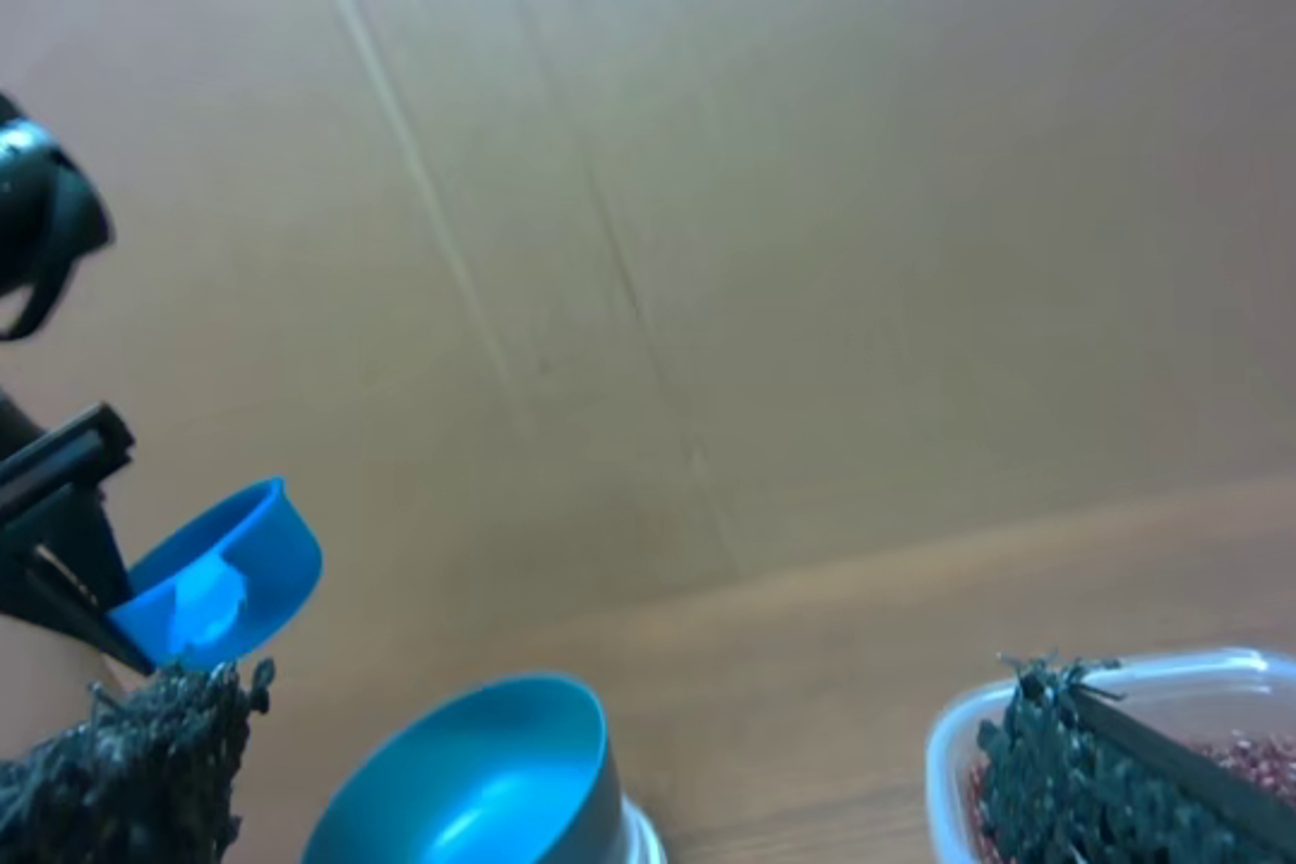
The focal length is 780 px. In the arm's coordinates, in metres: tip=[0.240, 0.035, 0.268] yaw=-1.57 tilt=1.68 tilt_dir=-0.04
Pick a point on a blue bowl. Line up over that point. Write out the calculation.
Blue bowl: at (488, 788)
Spot straight below the gripper: below the image
Offset right in the image ≈ -0.184 m
Offset up in the image ≈ 0.295 m
Image right, in the arm's axes = (cos(yaw), sin(yaw)) = (cos(-1.57), sin(-1.57)) = (0.001, -1.000)
Image up, in the arm's axes = (-sin(yaw), cos(yaw)) = (1.000, 0.001)
Move = offset right × image right + offset up × image up = -0.184 × (0.001, -1.000) + 0.295 × (1.000, 0.001) = (0.295, 0.184) m
New position = tip + move = (0.240, 0.035) + (0.295, 0.184) = (0.535, 0.219) m
Length of the move = √(0.295² + 0.184²) = 0.348 m
Already lined up (within 0.02 m)? 0.348 ≥ 0.02, so no
